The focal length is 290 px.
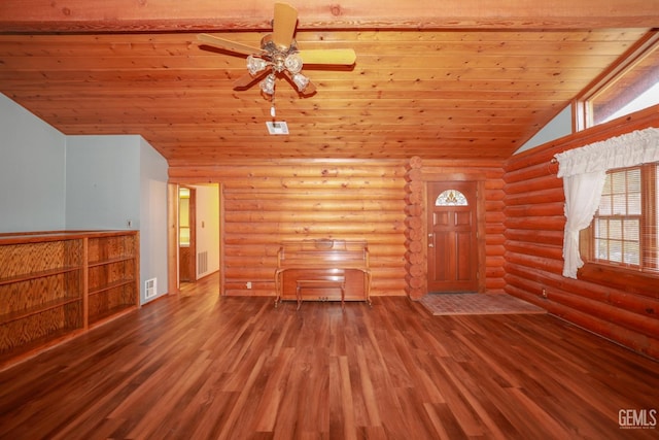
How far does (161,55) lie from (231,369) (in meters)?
3.83

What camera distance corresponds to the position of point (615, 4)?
253 centimetres

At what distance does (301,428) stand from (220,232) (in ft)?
15.0

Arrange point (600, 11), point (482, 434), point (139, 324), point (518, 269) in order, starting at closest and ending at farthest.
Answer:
point (482, 434) → point (600, 11) → point (139, 324) → point (518, 269)

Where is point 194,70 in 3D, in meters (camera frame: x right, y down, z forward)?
(-1.79, -1.98, 3.81)

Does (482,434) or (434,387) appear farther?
(434,387)

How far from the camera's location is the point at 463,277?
607cm

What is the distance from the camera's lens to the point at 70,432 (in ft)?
7.08

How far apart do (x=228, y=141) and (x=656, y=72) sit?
6.13 m

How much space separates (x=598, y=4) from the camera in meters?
2.52

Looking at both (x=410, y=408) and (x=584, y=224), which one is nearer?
(x=410, y=408)

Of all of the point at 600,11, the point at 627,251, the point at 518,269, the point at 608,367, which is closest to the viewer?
the point at 600,11

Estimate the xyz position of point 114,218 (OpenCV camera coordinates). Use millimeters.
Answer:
(-3891, -19, 5215)

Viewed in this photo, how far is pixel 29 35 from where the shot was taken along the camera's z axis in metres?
3.38

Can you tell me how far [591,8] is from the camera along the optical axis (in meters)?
2.53

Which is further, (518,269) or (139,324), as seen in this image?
(518,269)

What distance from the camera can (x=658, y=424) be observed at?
2236 millimetres

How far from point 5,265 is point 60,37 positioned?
277 centimetres

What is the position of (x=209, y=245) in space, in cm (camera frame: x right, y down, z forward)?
(-336, 72, 805)

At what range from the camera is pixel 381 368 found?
3045 millimetres

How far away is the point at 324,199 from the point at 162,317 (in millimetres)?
3567

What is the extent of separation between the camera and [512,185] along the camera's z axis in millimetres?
5801

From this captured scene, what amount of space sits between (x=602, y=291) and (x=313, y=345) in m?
3.93
